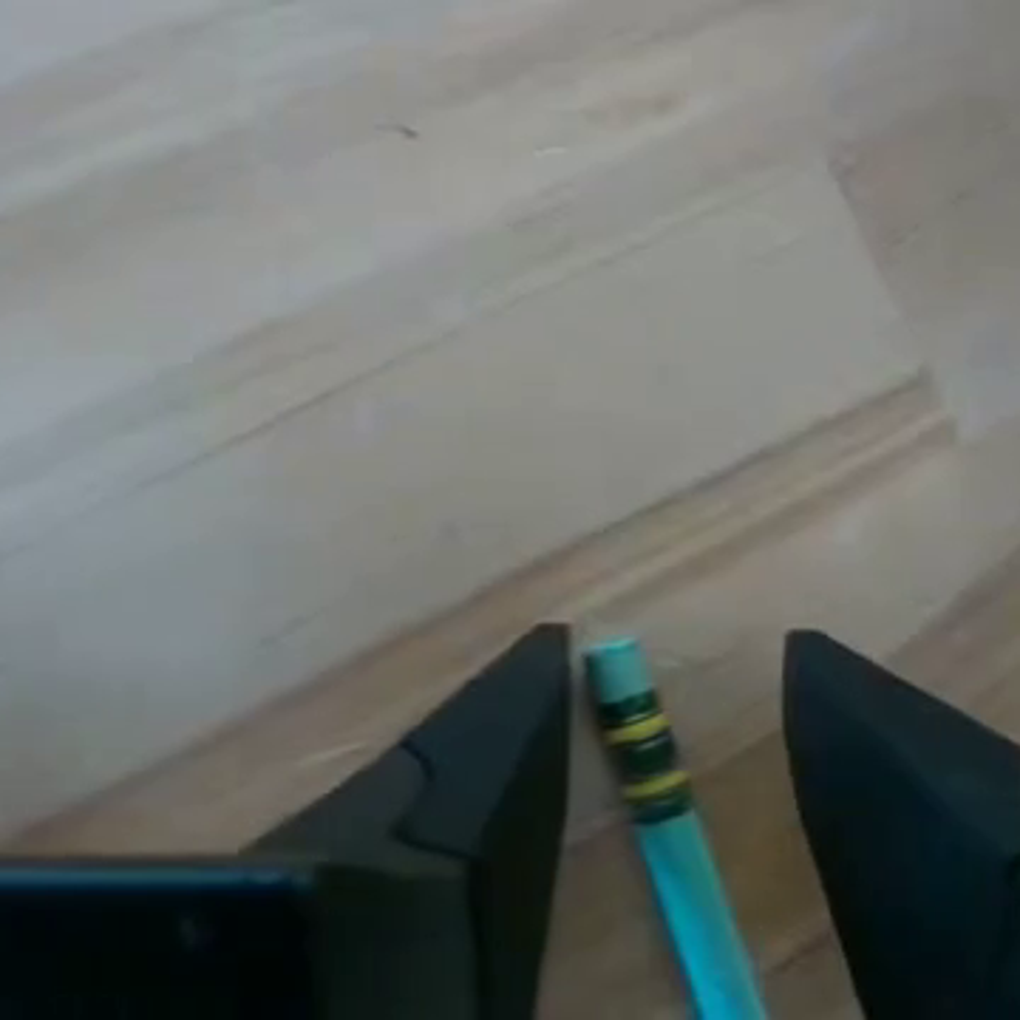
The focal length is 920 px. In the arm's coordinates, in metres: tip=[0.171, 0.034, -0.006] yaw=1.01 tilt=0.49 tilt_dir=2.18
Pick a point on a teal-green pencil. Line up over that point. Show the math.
Teal-green pencil: at (653, 803)
Where the gripper would land: (688, 676)
Offset right in the picture ≈ -0.005 m
Offset up in the picture ≈ -0.015 m
Picture right, in the arm's axes = (cos(yaw), sin(yaw)) = (cos(1.01), sin(1.01)) = (0.532, 0.847)
Picture up, in the arm's axes = (-sin(yaw), cos(yaw)) = (-0.847, 0.532)
Move = offset right × picture right + offset up × picture up = -0.005 × (0.532, 0.847) + (-0.015) × (-0.847, 0.532) = (0.010, -0.012) m
Target = tip + move = (0.171, 0.034) + (0.010, -0.012) = (0.181, 0.022) m
Length of the move = √(0.010² + (-0.012)²) = 0.016 m
Lined up before moving (within 0.02 m)? 0.016 < 0.02, so yes
